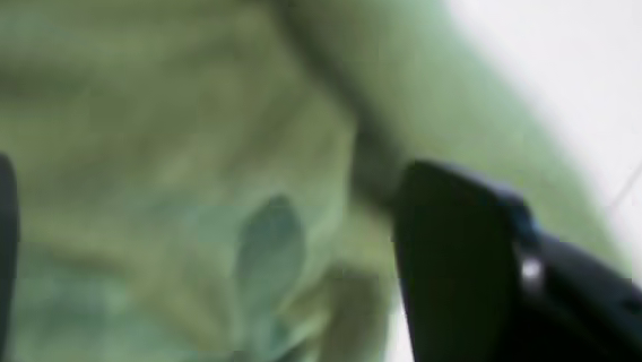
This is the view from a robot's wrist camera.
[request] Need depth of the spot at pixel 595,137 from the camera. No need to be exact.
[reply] Depth: 26 cm.
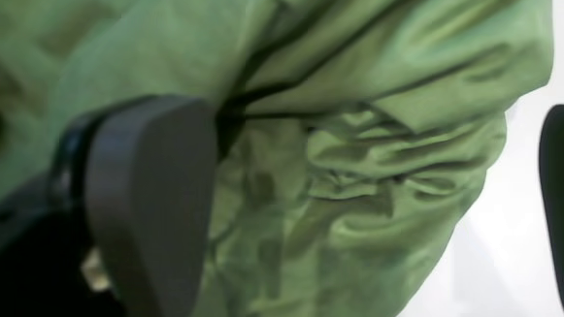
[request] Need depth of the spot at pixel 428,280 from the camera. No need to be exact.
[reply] Depth: 24 cm.
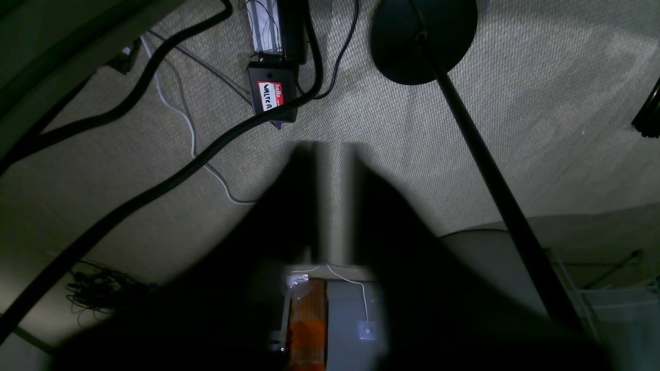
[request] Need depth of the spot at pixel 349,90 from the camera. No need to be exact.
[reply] Depth: 63 cm.
